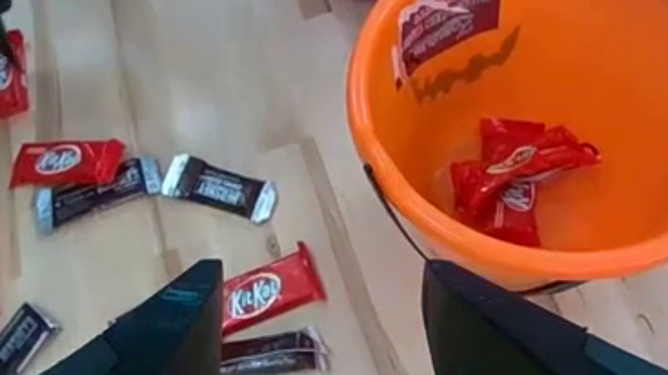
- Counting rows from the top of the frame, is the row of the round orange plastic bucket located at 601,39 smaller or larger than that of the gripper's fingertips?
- Smaller
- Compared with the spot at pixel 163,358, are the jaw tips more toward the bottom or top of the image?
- Top
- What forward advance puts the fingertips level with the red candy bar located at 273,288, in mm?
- 219 mm
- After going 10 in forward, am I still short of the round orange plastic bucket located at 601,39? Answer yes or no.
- No
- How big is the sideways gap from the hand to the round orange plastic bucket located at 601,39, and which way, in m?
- Right: 0.15 m
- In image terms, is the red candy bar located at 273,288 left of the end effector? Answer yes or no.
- Yes
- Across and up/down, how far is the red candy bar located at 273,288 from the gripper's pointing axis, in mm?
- Left: 16 mm, then down: 125 mm
